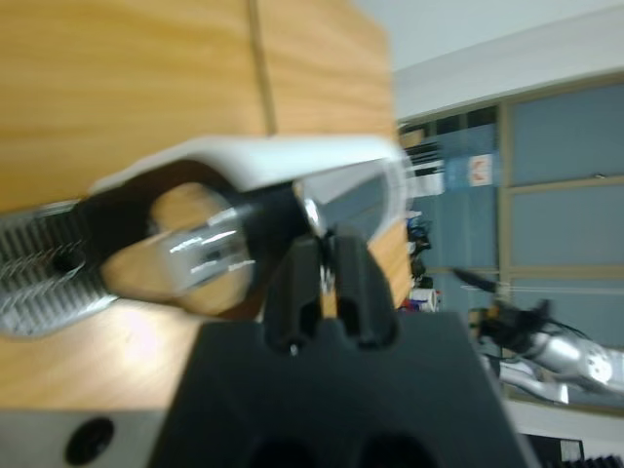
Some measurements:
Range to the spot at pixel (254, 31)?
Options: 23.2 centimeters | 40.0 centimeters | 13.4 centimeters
40.0 centimeters

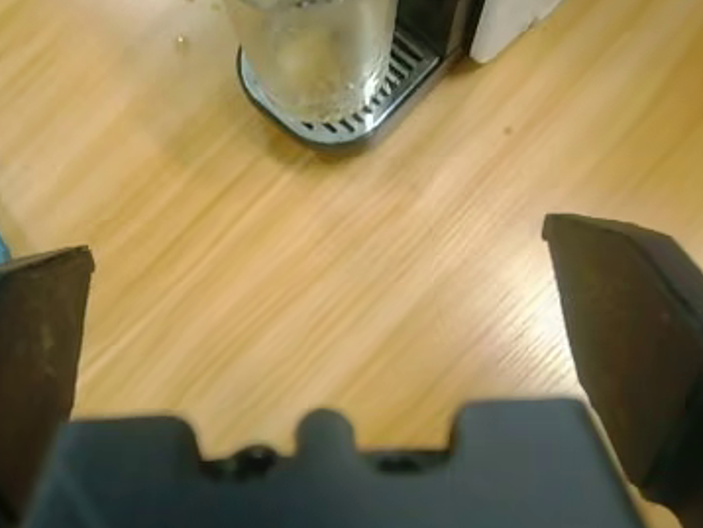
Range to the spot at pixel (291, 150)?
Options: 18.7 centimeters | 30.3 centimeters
30.3 centimeters

